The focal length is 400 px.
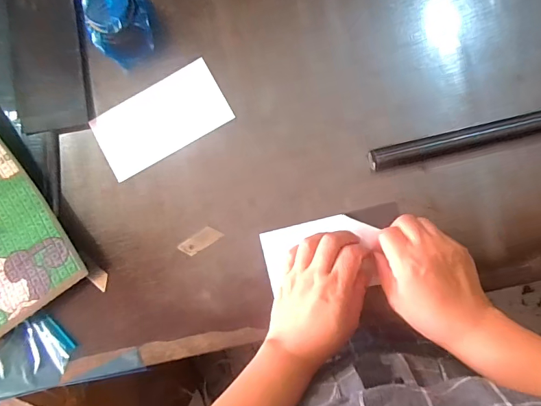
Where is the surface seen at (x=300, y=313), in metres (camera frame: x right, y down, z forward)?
(0.029, 0.107, 0.386)

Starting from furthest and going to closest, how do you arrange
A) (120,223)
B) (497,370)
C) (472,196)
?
(120,223), (472,196), (497,370)

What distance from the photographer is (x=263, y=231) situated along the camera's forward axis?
43.9 cm

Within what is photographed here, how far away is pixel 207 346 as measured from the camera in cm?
43.1

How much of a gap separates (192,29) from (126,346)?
0.364 meters

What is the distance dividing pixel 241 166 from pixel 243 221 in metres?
0.062

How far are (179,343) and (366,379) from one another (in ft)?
0.683

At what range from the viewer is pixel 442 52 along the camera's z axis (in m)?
0.436

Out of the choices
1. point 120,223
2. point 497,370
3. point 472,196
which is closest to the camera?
point 497,370

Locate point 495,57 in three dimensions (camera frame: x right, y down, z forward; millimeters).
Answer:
(244, -157, 432)

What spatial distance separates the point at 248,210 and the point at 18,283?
0.256 meters

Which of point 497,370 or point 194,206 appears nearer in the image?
point 497,370

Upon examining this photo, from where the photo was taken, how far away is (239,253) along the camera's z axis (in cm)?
44.0

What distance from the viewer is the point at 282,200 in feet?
1.448

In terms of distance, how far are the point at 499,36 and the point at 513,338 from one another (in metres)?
0.313

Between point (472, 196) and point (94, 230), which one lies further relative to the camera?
point (94, 230)

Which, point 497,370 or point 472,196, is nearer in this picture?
point 497,370

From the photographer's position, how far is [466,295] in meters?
0.347

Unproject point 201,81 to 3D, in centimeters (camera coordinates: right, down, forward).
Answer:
(-7.8, -13.9, 45.5)

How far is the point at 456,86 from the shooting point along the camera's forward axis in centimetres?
43.6

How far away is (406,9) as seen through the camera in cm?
43.8

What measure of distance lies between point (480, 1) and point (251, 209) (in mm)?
336

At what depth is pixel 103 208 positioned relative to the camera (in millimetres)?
457
